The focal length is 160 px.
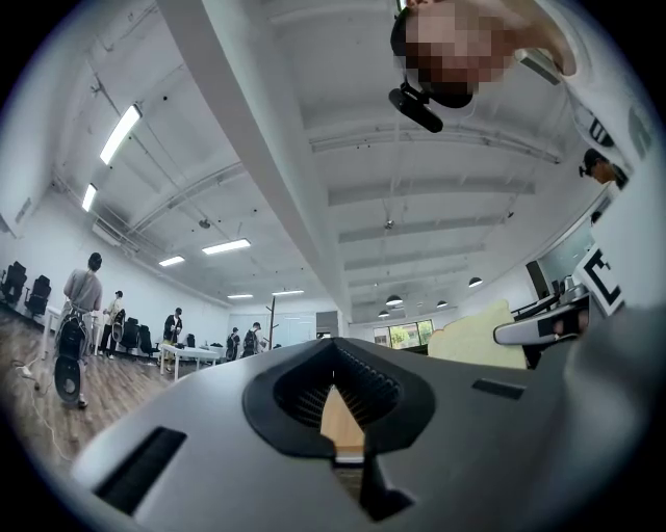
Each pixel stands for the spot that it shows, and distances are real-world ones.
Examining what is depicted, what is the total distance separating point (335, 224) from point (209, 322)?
22.229 feet

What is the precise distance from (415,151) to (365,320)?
619.6cm

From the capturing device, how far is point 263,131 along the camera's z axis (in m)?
0.762

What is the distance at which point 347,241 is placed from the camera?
4206 millimetres

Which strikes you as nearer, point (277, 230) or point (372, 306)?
point (277, 230)

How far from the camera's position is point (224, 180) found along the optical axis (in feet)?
7.089

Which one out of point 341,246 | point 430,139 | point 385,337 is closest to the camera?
point 430,139

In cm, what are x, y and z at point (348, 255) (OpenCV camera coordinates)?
(51.2, -28.7, 509.2)

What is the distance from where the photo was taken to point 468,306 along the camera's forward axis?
5858 mm

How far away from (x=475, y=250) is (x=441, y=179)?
420.5 centimetres

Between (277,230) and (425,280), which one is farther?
(425,280)

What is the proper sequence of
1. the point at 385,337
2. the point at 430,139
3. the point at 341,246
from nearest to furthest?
1. the point at 430,139
2. the point at 341,246
3. the point at 385,337

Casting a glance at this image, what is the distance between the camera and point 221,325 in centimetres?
606.3

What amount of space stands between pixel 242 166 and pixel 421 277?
7.003 metres

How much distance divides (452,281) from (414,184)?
6253 mm

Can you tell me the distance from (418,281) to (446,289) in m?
1.863

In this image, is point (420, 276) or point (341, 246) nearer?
point (341, 246)

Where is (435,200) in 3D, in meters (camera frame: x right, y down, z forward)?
(2.439, -1.516, 3.193)

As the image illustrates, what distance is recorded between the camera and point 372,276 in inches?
247.29

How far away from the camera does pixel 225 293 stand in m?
6.141

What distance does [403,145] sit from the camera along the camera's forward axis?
2.087 meters

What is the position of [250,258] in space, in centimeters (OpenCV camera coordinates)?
(-252.7, -17.5, 453.4)

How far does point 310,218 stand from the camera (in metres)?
1.749
